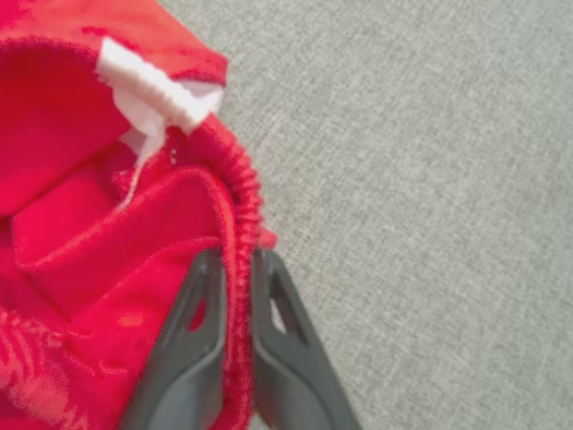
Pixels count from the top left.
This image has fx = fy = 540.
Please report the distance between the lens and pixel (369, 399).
roughly 12.9 centimeters
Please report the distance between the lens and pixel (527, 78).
roughly 20.6 centimeters
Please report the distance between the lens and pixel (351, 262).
roughly 14.5 centimeters
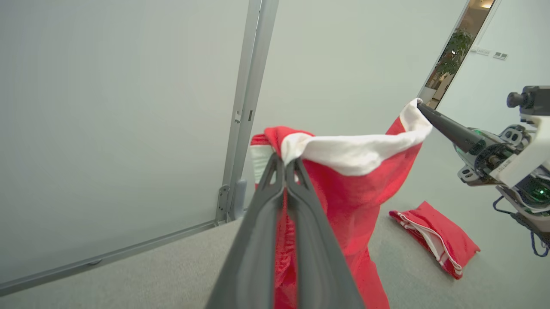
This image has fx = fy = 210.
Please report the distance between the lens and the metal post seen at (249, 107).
roughly 59.0 centimeters
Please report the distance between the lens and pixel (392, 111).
roughly 104.2 centimeters
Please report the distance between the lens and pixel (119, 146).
roughly 44.6 centimeters
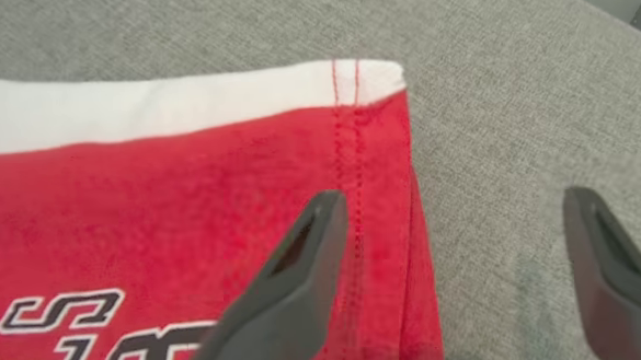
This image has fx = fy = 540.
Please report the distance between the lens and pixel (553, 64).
roughly 17.8 centimeters
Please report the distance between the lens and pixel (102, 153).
roughly 15.9 centimeters
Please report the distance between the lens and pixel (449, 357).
roughly 13.6 centimeters
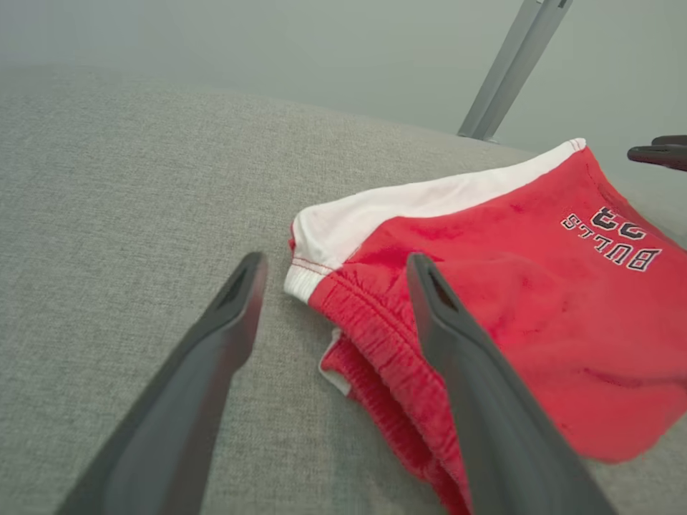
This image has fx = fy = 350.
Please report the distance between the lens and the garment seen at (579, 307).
roughly 20.0 centimeters
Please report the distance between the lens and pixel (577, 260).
roughly 22.9 centimeters
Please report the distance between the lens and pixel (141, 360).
roughly 13.7 centimeters
